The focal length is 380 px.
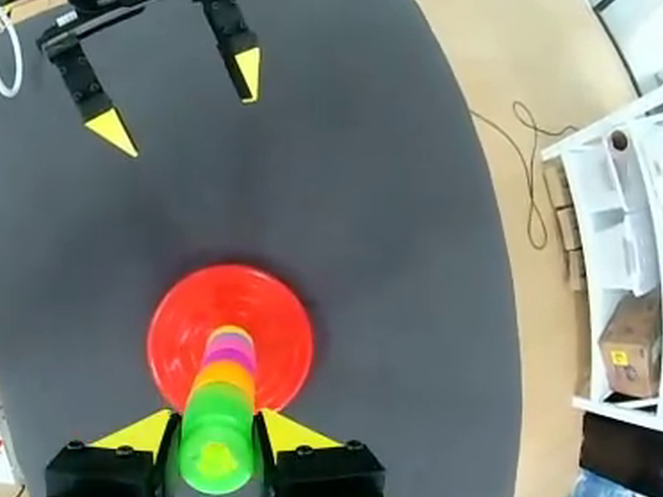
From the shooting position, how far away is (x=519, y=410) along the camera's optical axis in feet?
1.551

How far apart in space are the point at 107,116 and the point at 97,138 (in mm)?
227

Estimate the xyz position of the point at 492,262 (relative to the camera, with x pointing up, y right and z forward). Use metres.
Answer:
(-0.015, 0.221, 0.478)

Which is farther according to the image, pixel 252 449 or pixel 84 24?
pixel 84 24

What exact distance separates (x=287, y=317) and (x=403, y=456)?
24.0 centimetres

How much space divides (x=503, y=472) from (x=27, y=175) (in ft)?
2.535

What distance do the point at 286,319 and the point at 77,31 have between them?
313mm

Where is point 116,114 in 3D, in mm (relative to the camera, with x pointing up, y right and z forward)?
(84, -123, 190)

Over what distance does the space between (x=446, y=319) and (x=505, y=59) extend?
66.09 inches

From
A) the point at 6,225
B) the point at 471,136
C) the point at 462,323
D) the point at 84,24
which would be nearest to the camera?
the point at 84,24

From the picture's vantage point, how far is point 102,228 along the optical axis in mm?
353

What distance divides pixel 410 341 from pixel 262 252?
20.2 centimetres

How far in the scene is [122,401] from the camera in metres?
0.336

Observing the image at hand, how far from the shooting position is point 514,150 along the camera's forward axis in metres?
1.466

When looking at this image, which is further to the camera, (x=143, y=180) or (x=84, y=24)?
(x=143, y=180)

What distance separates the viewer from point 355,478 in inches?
2.66

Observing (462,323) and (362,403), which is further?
(462,323)

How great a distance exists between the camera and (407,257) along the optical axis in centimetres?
44.2

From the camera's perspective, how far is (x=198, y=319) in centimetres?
34.8

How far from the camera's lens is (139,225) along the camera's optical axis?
1.199 feet

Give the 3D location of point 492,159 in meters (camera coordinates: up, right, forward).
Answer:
(0.364, 0.679, 1.424)

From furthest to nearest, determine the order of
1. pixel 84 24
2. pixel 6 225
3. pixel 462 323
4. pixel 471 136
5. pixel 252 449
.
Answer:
pixel 471 136, pixel 462 323, pixel 6 225, pixel 84 24, pixel 252 449

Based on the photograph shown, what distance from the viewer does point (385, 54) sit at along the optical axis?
47.6 centimetres
